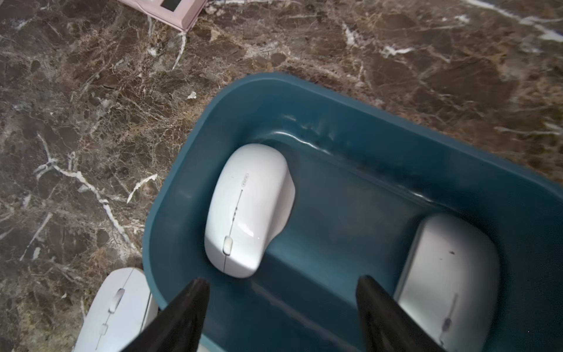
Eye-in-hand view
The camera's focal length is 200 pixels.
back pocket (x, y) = not in view
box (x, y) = <182, 189>
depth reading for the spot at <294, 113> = 0.165 meters
